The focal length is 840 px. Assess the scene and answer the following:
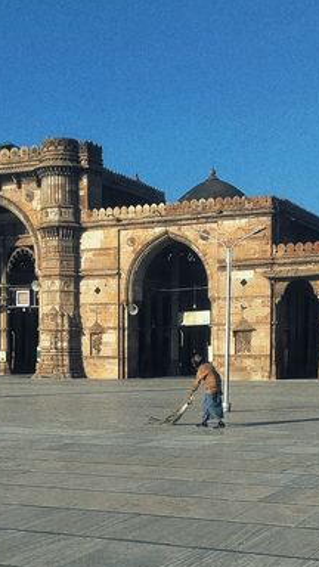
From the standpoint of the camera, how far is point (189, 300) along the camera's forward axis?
49951 millimetres

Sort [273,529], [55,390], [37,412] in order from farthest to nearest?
[55,390] → [37,412] → [273,529]

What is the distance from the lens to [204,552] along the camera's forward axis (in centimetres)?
638

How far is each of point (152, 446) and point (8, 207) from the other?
3468 cm

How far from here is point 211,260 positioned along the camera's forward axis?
42.2 metres

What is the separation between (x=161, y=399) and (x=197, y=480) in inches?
644

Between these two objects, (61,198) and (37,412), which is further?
(61,198)

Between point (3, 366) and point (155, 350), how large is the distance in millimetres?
8965

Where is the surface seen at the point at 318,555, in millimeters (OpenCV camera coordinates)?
(1225, 2086, 6273)

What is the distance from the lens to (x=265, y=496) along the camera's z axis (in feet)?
29.1

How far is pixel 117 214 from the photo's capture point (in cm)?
4443

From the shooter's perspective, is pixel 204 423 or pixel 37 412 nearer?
pixel 204 423

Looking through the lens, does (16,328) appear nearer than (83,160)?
No

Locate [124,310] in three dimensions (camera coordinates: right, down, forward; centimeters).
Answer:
(-181, 145, 4441)

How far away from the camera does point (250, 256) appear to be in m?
41.6

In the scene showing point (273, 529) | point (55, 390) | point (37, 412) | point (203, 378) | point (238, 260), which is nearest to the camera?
point (273, 529)

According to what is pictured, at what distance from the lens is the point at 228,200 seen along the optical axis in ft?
139

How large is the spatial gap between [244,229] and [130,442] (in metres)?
28.7

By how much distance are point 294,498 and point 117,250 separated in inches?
1420

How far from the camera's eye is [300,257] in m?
40.4

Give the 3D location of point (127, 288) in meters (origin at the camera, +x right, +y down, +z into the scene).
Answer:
(-1.64, 0.30, 44.26)

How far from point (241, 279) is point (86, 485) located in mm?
32672

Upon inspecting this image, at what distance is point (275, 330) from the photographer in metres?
41.0
